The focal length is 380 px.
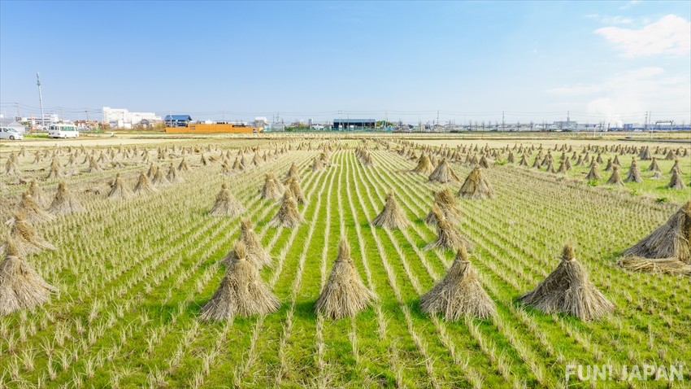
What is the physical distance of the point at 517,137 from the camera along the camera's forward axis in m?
75.6

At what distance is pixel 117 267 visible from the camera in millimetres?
8102

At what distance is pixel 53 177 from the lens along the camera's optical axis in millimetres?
20672

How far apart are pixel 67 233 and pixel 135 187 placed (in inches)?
260

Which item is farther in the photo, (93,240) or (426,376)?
(93,240)

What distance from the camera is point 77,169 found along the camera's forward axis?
2447cm

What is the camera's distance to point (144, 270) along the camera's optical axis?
775 centimetres

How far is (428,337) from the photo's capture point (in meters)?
5.36

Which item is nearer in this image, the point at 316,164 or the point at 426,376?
the point at 426,376

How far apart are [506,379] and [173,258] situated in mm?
7221

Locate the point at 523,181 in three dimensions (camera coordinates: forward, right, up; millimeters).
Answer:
(20172, 9461, 711)

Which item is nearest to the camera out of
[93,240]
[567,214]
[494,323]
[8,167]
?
[494,323]

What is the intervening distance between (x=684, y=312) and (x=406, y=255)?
188 inches

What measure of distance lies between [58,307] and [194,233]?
14.4ft

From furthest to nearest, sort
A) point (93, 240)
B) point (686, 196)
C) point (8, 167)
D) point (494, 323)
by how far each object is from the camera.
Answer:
point (8, 167) → point (686, 196) → point (93, 240) → point (494, 323)

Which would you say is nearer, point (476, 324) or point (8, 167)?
point (476, 324)

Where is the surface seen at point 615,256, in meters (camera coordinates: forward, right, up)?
(8.37, 5.94, -1.37)

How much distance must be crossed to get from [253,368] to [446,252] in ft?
18.0

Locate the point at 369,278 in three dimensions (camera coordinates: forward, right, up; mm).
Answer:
(7230, 456, -1599)

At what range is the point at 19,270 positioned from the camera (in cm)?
630

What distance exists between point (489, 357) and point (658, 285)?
437cm

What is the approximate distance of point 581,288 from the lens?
19.2 feet

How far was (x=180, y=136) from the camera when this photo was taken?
3004 inches
